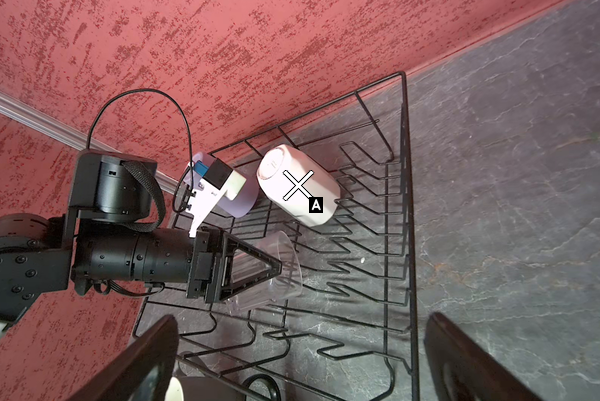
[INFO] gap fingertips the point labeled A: 23 centimetres
